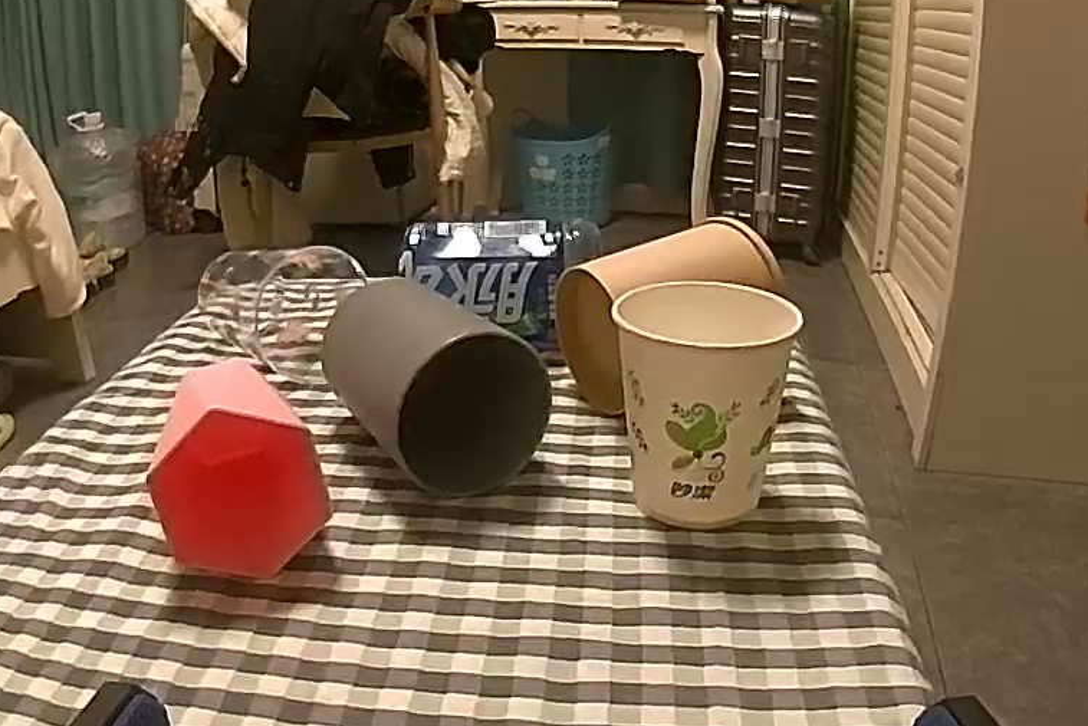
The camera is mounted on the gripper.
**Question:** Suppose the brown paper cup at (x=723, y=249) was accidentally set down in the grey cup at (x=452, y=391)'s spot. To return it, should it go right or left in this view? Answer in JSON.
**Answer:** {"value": "right"}

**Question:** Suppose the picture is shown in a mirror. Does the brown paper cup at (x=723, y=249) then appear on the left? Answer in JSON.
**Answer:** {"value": "yes"}

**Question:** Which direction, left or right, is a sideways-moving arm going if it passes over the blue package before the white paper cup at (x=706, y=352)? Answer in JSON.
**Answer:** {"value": "right"}

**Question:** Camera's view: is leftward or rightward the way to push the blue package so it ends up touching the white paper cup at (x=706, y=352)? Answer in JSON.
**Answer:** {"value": "rightward"}

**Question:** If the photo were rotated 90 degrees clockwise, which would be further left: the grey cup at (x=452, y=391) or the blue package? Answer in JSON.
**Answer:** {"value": "the grey cup"}

